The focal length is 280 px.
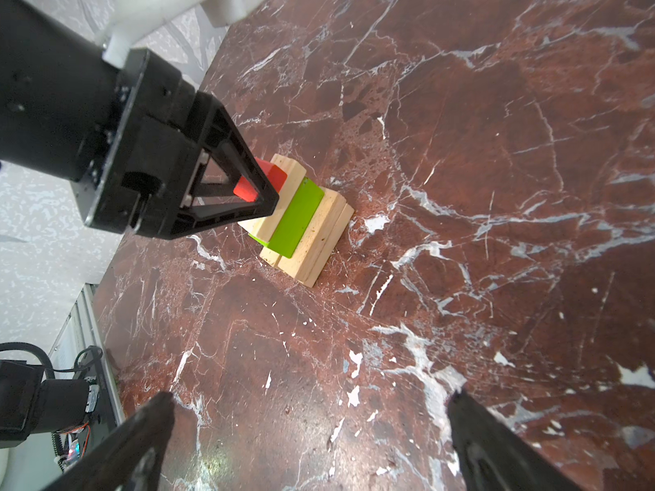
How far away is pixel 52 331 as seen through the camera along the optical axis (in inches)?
23.35

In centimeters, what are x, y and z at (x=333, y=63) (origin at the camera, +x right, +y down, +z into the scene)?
(0.6, -20.7, 33.8)

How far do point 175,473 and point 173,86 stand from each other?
328 millimetres

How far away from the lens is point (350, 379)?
20.1 centimetres

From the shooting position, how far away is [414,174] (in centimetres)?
22.8

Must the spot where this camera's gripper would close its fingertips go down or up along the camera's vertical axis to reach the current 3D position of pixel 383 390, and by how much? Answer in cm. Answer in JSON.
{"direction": "down", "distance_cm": 4.0}

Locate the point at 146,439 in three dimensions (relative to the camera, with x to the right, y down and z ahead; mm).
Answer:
(-51, 52, 74)

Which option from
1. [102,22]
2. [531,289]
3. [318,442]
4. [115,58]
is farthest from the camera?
[102,22]

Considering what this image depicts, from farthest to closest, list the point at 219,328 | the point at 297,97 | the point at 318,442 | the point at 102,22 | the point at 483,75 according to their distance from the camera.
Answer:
the point at 102,22 > the point at 297,97 > the point at 219,328 > the point at 483,75 > the point at 318,442

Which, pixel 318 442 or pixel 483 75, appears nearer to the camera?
pixel 318 442

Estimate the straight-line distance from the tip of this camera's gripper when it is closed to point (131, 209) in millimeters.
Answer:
100

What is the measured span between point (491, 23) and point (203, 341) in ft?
1.28

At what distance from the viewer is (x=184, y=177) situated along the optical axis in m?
0.12

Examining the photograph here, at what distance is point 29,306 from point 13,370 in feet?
1.17

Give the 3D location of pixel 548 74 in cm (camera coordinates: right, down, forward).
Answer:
(14.7, -10.7, 19.7)

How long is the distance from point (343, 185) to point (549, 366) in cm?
18.9

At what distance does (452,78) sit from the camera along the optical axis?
0.778 ft

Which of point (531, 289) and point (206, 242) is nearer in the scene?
point (531, 289)

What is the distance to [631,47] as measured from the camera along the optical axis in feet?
0.58

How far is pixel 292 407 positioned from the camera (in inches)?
8.64

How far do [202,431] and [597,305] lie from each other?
31.7 centimetres

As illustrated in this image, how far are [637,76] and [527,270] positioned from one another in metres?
0.12

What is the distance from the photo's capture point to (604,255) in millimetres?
153

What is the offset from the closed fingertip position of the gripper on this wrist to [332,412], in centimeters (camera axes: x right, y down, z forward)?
(1.1, 6.3, 10.7)

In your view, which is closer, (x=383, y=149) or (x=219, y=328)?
(x=383, y=149)

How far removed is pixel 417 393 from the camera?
0.18m

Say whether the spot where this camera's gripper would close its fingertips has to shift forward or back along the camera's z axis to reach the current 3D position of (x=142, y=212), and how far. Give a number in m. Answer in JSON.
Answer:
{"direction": "forward", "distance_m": 0.023}
